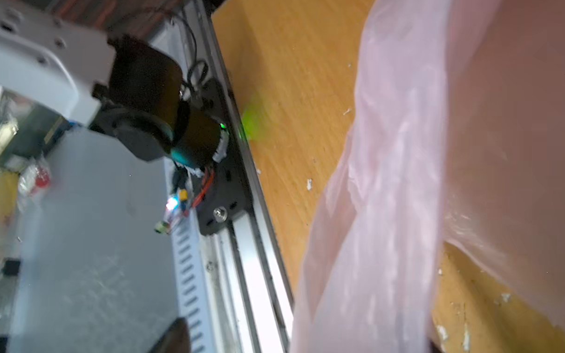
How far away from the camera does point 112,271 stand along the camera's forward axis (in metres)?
0.428

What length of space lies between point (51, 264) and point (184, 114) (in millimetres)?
386

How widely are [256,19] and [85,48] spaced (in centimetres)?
24.6

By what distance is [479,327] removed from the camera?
206 millimetres

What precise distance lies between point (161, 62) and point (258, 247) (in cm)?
19.0

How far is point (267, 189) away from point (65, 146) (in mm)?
523

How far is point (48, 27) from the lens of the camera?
9.07 inches

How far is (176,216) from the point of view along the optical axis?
37.2 cm

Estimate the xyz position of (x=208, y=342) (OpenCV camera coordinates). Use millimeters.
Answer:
(-71, 149, 316)

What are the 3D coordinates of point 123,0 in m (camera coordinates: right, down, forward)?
(-0.269, -0.280, 0.513)

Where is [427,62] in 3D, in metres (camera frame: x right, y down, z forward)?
(0.031, -0.023, 0.064)

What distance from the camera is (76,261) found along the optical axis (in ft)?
1.598

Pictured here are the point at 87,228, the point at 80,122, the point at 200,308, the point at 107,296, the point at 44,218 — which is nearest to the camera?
the point at 80,122

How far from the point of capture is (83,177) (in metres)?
0.555

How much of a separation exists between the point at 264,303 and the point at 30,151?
676 mm

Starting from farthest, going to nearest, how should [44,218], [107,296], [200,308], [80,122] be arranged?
[44,218], [107,296], [200,308], [80,122]

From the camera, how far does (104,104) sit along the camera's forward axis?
0.831 feet

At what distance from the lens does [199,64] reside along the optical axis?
450 mm

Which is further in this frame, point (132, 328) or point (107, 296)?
point (107, 296)

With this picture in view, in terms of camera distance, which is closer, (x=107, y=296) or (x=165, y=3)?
(x=107, y=296)

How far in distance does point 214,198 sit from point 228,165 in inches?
1.50

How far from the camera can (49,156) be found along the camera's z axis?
66.5 cm

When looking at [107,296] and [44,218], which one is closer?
[107,296]
